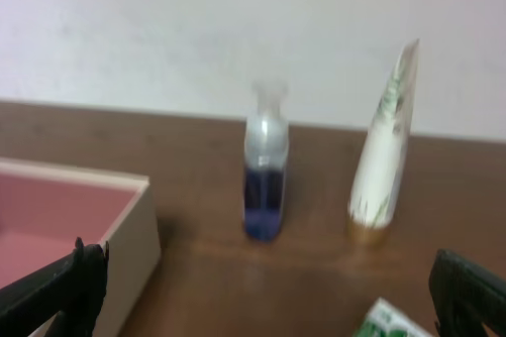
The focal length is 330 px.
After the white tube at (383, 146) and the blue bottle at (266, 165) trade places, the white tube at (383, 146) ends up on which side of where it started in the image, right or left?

left

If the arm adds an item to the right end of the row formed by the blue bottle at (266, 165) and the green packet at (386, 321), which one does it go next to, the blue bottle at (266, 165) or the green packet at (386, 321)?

the green packet

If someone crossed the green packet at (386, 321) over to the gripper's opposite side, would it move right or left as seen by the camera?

left

